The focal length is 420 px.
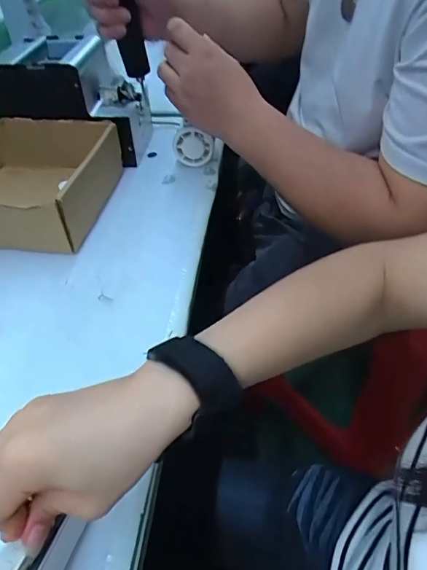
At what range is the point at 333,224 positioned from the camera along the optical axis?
0.432 meters

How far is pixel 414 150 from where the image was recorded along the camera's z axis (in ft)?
1.157

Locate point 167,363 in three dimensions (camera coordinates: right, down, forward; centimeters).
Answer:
(-2.7, 4.6, 24.4)

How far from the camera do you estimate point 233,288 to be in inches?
25.13

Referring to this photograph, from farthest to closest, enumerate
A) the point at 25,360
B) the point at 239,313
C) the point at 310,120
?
the point at 310,120
the point at 25,360
the point at 239,313

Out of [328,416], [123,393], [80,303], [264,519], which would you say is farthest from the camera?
[328,416]

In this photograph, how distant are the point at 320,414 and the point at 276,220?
508mm

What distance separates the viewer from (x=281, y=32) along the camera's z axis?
0.727 metres

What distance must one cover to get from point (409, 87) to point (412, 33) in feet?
0.131

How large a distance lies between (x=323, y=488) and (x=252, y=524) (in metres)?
0.111

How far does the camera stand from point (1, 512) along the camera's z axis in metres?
0.209

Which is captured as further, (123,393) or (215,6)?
(215,6)

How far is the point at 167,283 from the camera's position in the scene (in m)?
0.435

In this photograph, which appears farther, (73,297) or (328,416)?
(328,416)

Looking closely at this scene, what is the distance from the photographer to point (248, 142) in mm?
469

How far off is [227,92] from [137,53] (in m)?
0.166

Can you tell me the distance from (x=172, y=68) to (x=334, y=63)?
222 millimetres

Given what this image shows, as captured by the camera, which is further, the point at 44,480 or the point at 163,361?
the point at 163,361

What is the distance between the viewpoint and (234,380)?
23.5 centimetres

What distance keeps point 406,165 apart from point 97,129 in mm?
382

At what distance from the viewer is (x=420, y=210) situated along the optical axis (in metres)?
0.371

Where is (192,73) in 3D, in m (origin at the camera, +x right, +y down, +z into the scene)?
(-0.024, -0.237, 0.469)

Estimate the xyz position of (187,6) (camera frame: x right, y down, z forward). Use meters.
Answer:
(-0.049, -0.529, 0.796)
